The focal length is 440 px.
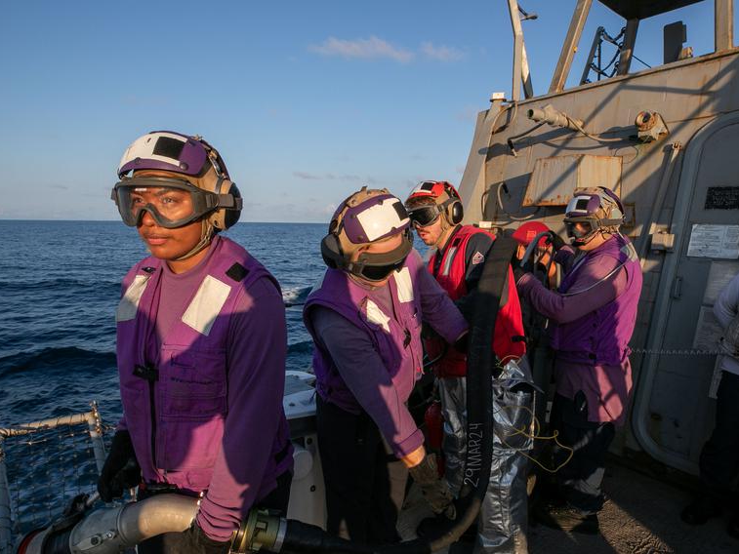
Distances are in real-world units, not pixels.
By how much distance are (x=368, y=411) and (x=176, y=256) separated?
1.03 m

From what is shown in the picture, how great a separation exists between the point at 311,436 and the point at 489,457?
987 mm

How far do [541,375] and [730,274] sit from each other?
1593 millimetres

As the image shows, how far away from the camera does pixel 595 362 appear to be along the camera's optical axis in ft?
9.74

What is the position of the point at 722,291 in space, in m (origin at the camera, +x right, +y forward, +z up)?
(2.44, 3.10, -0.10)

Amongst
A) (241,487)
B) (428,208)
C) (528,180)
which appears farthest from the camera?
(528,180)

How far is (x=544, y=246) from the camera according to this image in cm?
343

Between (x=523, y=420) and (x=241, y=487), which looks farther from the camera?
(x=523, y=420)

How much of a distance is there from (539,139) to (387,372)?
12.2ft

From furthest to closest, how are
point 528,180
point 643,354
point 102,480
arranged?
point 528,180 → point 643,354 → point 102,480

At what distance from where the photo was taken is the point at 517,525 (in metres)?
2.62

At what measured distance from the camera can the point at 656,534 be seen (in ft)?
9.94

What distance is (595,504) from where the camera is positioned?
9.94ft

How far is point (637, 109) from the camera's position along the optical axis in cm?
397

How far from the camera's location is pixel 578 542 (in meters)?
2.96

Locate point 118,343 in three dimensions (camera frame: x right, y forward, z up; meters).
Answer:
(-1.00, 1.74, -0.27)

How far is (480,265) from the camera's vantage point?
2997mm

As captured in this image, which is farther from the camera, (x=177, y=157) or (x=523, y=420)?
(x=523, y=420)

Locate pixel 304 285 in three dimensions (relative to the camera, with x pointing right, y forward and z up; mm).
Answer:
(-4021, 27052, -508)

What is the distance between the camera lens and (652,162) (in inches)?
151

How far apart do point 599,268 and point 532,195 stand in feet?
5.70

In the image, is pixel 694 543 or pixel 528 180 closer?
pixel 694 543

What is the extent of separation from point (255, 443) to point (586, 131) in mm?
4253
